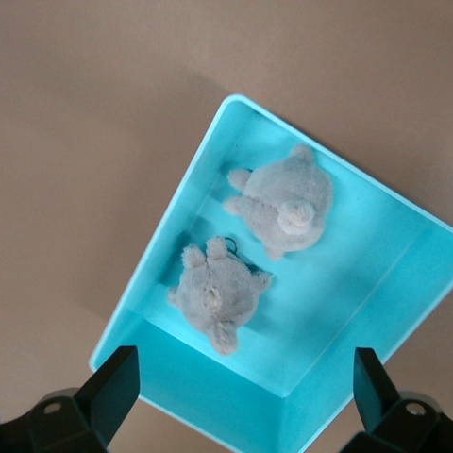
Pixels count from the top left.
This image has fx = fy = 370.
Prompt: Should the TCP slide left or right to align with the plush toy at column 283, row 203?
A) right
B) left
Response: A)

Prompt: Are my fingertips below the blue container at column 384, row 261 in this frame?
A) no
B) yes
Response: B)

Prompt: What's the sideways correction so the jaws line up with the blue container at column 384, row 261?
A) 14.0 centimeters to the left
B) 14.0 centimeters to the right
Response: B)

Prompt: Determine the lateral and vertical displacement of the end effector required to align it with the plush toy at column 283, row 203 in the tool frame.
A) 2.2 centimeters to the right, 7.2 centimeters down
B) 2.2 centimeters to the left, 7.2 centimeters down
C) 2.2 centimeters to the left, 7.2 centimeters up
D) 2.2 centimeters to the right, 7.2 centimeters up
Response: D)

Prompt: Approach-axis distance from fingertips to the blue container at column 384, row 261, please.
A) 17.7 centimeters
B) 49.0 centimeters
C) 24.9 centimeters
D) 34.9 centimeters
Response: C)

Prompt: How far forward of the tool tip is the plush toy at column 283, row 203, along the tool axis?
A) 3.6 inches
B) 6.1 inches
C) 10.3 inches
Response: B)

